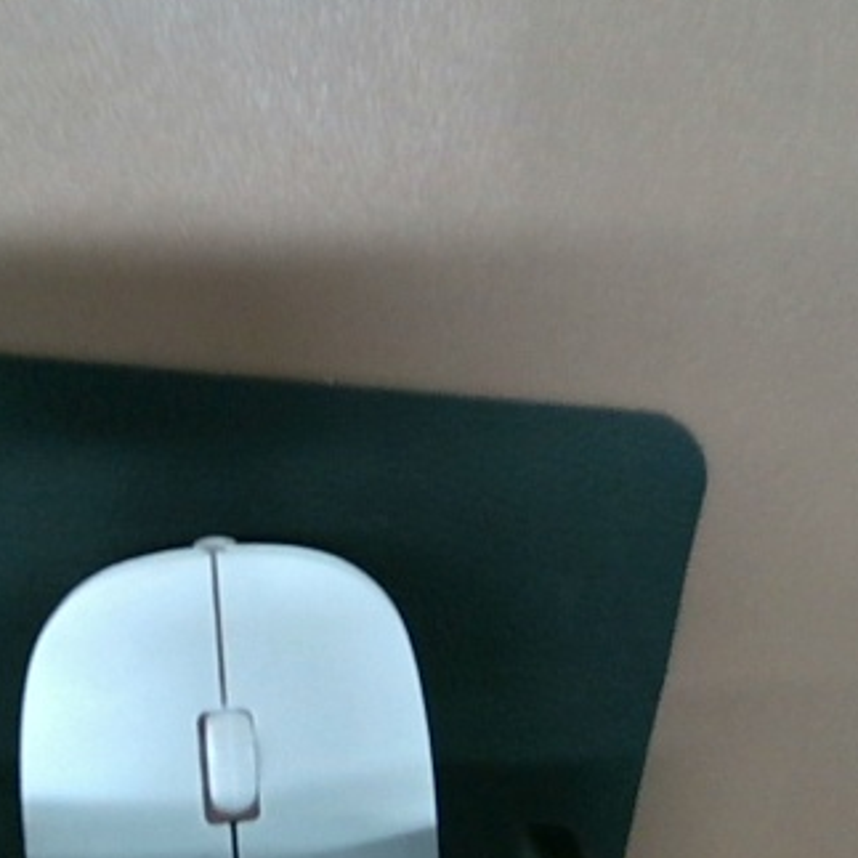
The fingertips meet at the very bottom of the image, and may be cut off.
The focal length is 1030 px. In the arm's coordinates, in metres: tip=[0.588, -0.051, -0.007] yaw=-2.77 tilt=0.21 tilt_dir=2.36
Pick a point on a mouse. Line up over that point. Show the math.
Mouse: at (229, 835)
Spot straight below the gripper: (225, 849)
Error right in the picture: about 0.001 m
Error up in the picture: about 0.016 m
Picture right, in the arm's axes = (cos(yaw), sin(yaw)) = (cos(-2.77), sin(-2.77)) = (-0.932, -0.363)
Picture up, in the arm's axes = (-sin(yaw), cos(yaw)) = (0.363, -0.932)
Move = error right * picture right + error up * picture up = 0.001 * (-0.932, -0.363) + 0.016 * (0.363, -0.932) = (0.005, -0.015) m
Goal = tip + move = (0.588, -0.051) + (0.005, -0.015) = (0.593, -0.066) m
Distance to move = sqrt(0.005^2 + (-0.015)^2) = 0.016 m
Lined up already (within 0.02 m)? 0.016 < 0.02, so yes
